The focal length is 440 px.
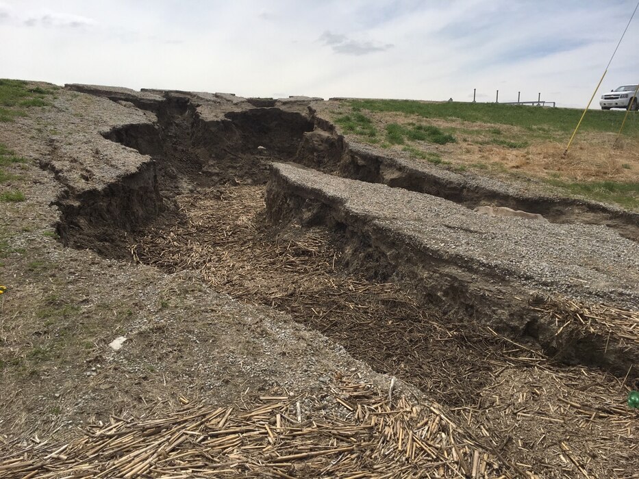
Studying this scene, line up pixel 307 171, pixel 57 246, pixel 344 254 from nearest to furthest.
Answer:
pixel 57 246, pixel 344 254, pixel 307 171

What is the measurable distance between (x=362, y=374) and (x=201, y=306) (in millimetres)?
2080

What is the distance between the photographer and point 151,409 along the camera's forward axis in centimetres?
380

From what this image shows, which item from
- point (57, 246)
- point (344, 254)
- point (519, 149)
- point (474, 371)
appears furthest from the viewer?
point (519, 149)

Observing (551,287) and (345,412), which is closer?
(345,412)

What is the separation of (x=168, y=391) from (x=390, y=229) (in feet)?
13.4

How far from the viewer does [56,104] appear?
13070mm

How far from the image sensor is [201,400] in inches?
154

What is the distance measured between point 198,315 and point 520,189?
8329mm

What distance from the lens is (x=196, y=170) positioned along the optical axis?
14.4 m

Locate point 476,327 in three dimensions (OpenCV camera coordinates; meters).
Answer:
(1.96, 1.10, 5.53)

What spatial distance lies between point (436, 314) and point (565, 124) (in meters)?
16.7

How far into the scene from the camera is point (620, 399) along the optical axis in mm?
4578

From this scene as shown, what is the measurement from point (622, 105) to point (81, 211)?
1156 inches

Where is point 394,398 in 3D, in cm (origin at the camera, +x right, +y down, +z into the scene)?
(70, 149, 412)

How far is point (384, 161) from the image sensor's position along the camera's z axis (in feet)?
38.7

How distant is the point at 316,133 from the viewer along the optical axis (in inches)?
587

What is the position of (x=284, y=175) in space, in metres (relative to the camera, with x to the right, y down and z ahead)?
(-0.77, -1.41, 9.70)

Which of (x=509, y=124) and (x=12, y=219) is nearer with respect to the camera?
(x=12, y=219)

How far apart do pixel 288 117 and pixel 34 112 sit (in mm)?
8183

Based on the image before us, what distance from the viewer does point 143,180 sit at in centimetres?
949

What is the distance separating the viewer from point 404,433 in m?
3.74
